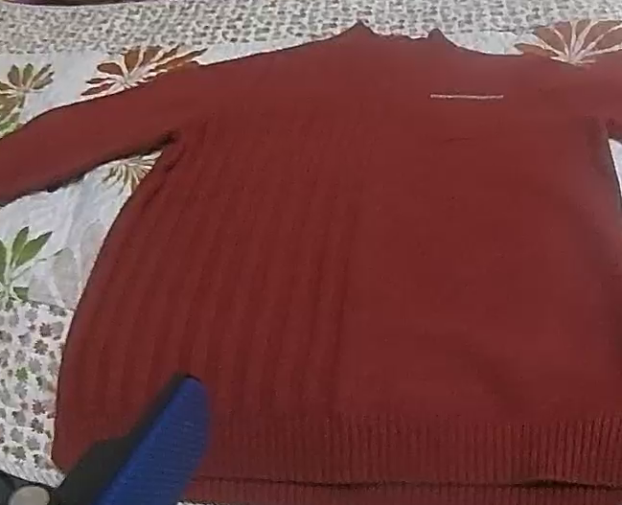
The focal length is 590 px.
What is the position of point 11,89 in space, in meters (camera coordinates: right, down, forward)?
(-0.474, -0.232, 0.797)

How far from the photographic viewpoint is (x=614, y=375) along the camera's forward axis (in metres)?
0.378

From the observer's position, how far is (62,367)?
478 mm

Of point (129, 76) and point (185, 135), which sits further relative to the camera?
point (129, 76)

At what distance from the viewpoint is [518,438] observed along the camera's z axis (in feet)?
1.229

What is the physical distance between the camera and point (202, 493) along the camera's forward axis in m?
0.408

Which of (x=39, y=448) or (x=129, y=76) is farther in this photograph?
(x=129, y=76)

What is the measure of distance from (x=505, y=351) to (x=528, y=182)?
184 mm

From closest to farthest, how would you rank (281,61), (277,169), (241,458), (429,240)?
(241,458) → (429,240) → (277,169) → (281,61)

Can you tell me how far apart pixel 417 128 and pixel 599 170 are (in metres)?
0.202

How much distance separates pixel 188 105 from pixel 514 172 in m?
0.407

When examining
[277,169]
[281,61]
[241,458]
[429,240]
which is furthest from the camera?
[281,61]

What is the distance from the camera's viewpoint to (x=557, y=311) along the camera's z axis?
42.6cm

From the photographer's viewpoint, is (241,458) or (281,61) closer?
(241,458)

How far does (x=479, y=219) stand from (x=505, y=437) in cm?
20.6

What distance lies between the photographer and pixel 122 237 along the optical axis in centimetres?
56.6

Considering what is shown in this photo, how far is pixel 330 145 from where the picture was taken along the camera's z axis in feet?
2.040

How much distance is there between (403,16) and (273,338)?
0.568 m

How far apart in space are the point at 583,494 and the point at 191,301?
0.346 metres

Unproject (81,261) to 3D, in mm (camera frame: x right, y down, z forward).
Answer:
(-230, 12, 555)

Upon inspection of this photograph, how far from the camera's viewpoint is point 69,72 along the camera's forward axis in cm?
81.9

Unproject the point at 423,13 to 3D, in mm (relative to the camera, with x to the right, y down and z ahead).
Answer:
(158, -357, 815)

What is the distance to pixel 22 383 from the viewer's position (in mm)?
467
